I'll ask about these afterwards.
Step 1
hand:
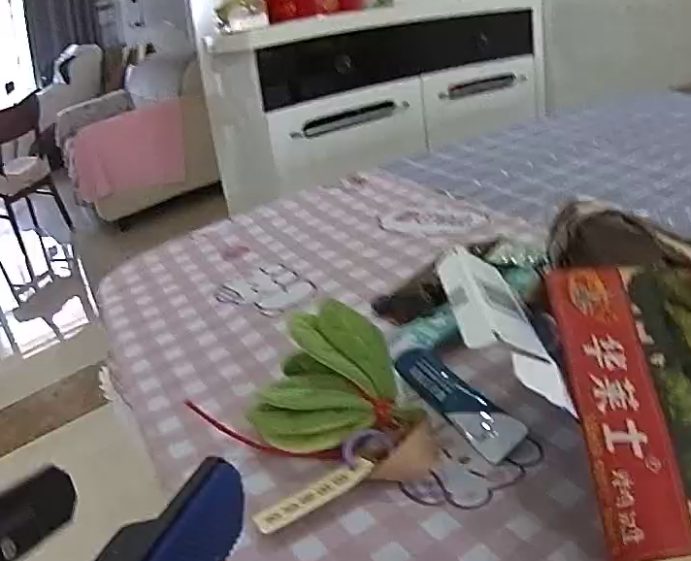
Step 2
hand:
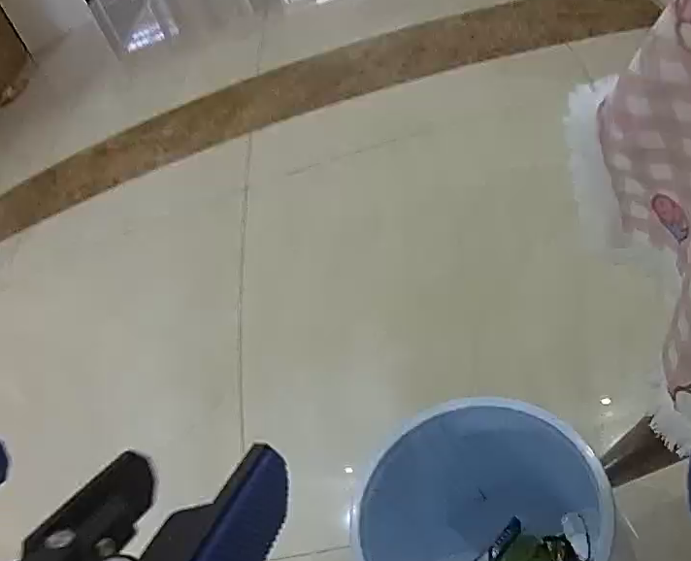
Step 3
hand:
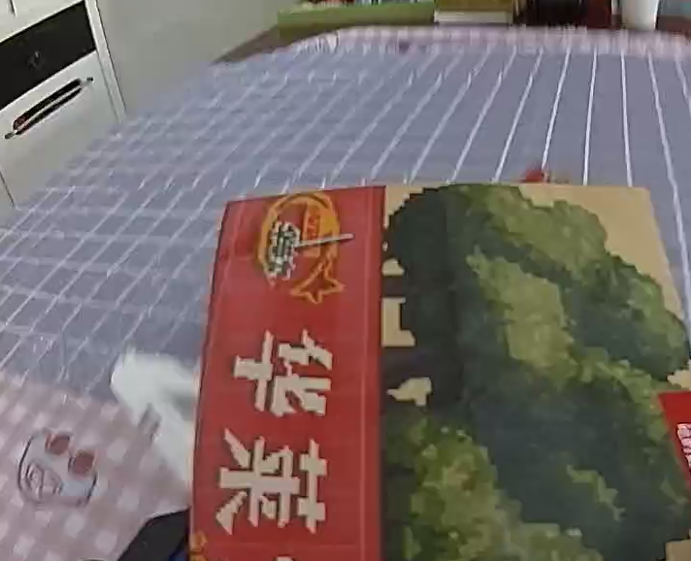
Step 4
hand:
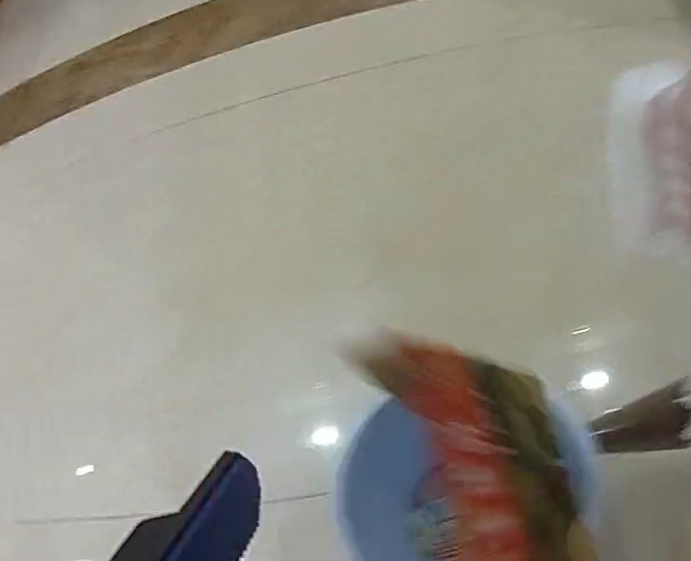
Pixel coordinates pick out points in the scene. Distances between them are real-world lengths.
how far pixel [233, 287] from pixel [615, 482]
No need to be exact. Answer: 654 mm
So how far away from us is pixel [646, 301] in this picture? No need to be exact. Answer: 772 mm
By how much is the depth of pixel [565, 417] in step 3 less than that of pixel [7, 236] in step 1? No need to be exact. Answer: 3264 mm
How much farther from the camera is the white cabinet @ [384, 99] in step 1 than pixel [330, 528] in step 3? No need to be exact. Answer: 1349 mm
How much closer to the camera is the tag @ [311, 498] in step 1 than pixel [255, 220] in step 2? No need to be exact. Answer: 963 mm
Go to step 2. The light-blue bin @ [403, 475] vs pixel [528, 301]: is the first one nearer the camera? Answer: yes
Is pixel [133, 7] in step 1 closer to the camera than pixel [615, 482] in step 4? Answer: no
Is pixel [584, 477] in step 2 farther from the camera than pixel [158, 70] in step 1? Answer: no
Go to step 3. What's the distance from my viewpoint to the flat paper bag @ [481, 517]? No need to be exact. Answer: 86 mm
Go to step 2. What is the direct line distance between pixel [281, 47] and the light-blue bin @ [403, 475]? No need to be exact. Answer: 1397 mm
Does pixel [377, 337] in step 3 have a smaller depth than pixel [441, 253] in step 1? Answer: yes
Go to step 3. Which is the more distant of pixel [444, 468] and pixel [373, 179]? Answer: pixel [373, 179]
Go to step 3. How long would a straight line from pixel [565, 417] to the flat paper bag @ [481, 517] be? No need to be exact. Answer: 23 mm
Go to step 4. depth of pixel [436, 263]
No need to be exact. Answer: 895 mm
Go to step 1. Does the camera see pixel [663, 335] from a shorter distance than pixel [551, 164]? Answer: yes
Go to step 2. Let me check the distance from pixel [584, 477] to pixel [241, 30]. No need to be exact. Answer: 1756 mm
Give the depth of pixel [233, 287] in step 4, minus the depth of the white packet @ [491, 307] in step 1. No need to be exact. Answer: 732 mm
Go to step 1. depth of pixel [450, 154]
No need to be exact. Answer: 672 mm
